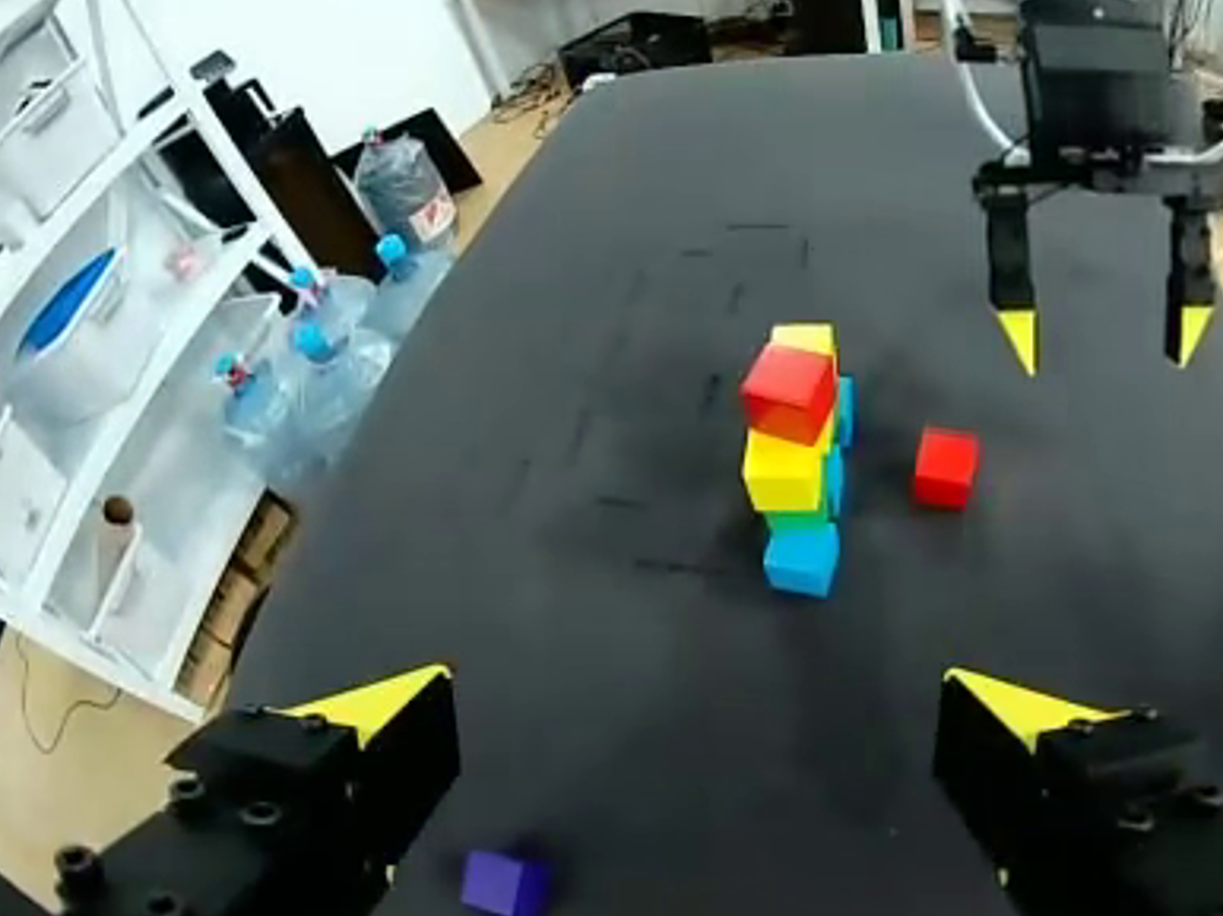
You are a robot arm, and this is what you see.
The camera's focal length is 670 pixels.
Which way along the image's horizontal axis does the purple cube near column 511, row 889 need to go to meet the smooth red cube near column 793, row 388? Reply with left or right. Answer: right
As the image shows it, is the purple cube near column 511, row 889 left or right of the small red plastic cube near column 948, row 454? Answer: left
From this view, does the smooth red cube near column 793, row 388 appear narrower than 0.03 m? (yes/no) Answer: no
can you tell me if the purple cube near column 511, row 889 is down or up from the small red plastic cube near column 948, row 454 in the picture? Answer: down
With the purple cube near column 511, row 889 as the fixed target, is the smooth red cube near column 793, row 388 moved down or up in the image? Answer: down
